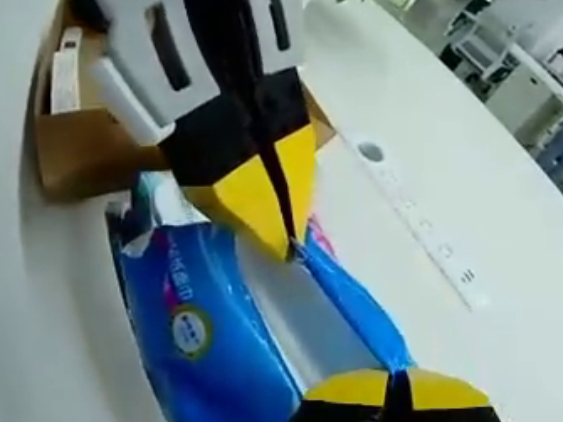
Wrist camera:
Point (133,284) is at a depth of 12.2 centimetres.
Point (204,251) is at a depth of 12.5 centimetres.
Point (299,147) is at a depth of 12.4 centimetres.
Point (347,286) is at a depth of 12.6 centimetres.
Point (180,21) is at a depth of 8.5 centimetres.
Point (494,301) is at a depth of 36.8 centimetres.
